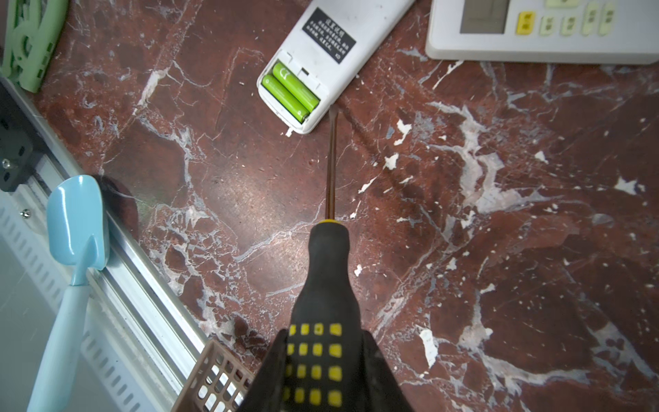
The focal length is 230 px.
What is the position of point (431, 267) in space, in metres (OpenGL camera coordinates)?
(0.082, -0.042, -0.172)

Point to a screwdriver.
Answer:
[330,271]

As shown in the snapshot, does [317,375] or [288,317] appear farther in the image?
[288,317]

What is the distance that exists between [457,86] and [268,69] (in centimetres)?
13.5

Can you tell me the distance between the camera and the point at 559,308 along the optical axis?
15.6cm

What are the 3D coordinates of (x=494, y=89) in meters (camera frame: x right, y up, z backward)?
(0.117, 0.075, -0.156)

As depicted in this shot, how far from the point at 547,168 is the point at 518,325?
0.336 feet

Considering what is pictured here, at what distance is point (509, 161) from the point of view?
0.157m

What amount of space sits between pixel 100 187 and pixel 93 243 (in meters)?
0.053

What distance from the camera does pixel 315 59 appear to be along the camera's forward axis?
16.4 cm

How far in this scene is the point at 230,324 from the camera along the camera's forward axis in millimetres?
210

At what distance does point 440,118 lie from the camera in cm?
16.4

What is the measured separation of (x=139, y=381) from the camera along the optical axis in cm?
23.4

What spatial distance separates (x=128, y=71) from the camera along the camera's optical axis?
21.8cm

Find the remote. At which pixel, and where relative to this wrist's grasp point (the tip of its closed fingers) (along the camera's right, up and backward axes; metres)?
(359, 21), offset (0.027, 0.168, -0.062)

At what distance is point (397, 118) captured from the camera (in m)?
0.171

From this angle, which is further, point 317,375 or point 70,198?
point 70,198

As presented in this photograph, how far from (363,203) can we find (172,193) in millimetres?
175

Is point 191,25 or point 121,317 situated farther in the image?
point 121,317
